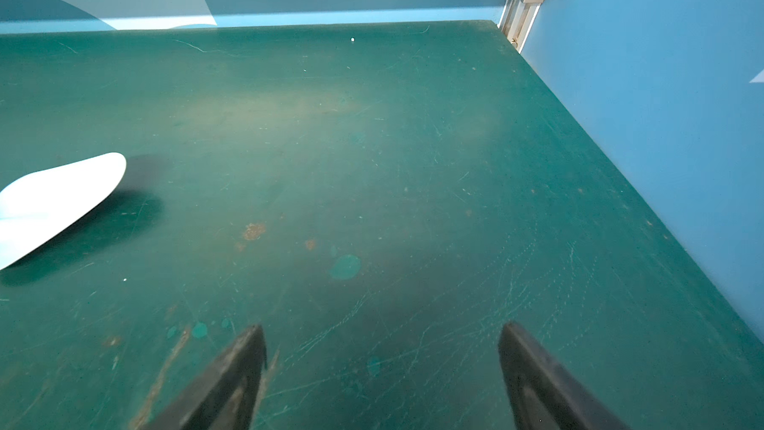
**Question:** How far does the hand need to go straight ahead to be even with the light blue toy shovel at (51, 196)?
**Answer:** roughly 4.1 in

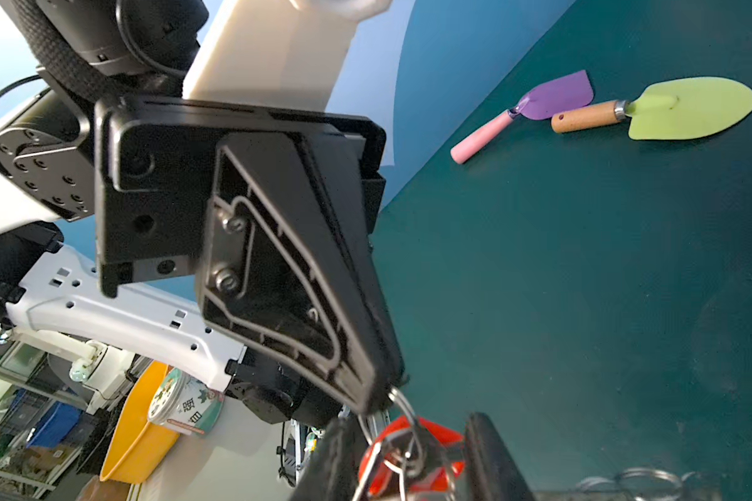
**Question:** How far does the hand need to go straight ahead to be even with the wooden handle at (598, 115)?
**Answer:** roughly 14.8 in

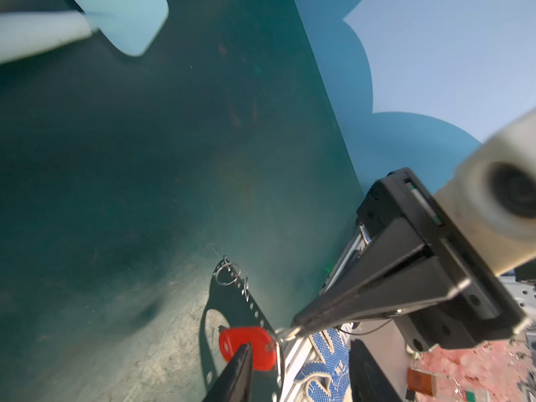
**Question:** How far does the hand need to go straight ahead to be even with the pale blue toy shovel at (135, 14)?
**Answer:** roughly 10.0 in

